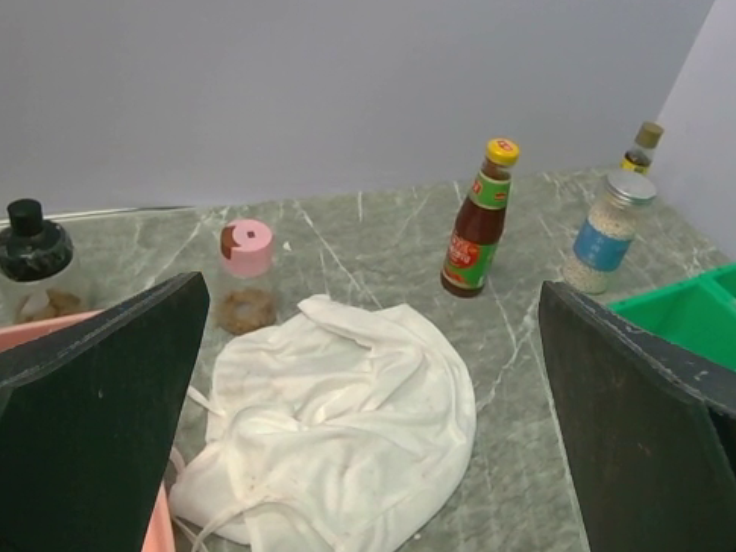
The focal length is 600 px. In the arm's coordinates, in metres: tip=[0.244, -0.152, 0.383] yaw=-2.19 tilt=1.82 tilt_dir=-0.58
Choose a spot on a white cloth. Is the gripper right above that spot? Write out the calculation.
White cloth: pixel (342, 428)
Where the gripper would land: below the picture
Offset right in the picture ≈ 0.018 m
Offset up in the picture ≈ 0.187 m
Picture right, in the arm's axes = (cos(yaw), sin(yaw)) = (cos(-2.19), sin(-2.19)) = (-0.580, -0.814)
Picture up, in the arm's axes = (-sin(yaw), cos(yaw)) = (0.814, -0.580)
Move = offset right * picture right + offset up * picture up = 0.018 * (-0.580, -0.814) + 0.187 * (0.814, -0.580) = (0.142, -0.123) m
Goal = tip + move = (0.244, -0.152) + (0.142, -0.123) = (0.386, -0.275) m
Distance to move = sqrt(0.142^2 + (-0.123)^2) = 0.188 m
Lined up (within 0.02 m)? 0.188 >= 0.02, so no
